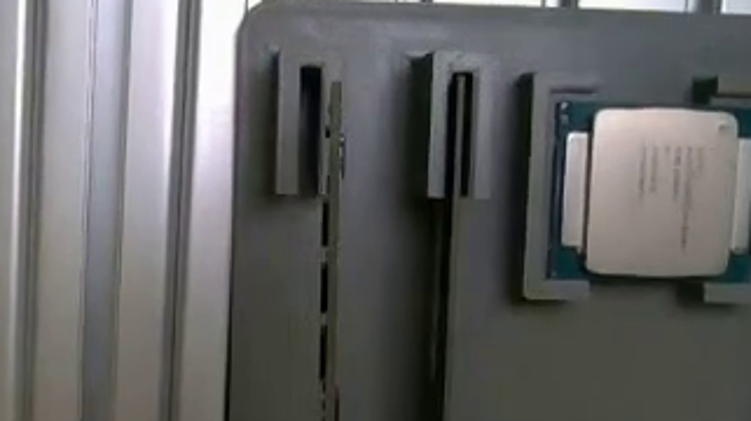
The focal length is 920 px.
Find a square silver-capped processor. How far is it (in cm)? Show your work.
Location: (663, 162)
Edge pixels: (656, 276), (667, 108)
Size in the image = sqrt((667 - 656)^2 + (276 - 108)^2) = 168 px
Real size: about 4.2 cm
Distance from the camera = focal length * real size / size in the image = 920 * 4.2 / 168 = 23.0 cm
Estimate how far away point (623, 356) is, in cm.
24.6
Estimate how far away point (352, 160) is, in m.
0.240
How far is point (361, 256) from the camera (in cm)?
24.2
